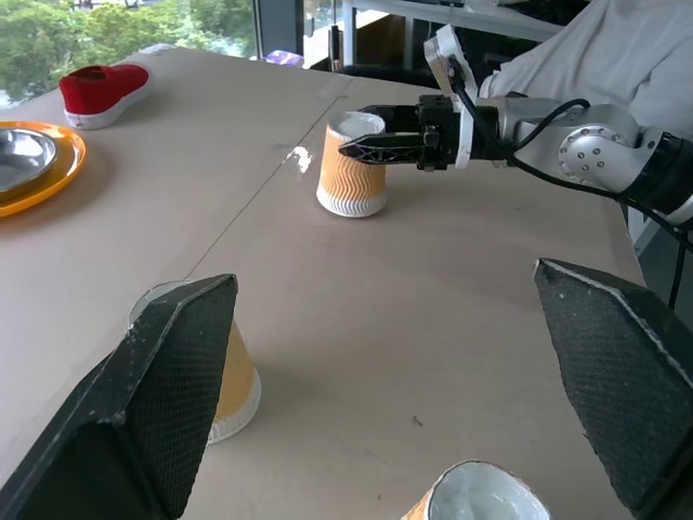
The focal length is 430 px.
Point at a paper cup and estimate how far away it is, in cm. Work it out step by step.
Location: (352, 184)
Endpoints: (351, 112), (351, 217)
Size in the image = 217 − 112 = 105 px
True size ≈ 10.6 cm
Depth = focal length × true size / size in the image = 430 × 10.6 / 105 = 43.4 cm
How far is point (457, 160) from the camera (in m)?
0.37
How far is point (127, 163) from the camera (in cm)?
49.5
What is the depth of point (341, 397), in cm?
29.7
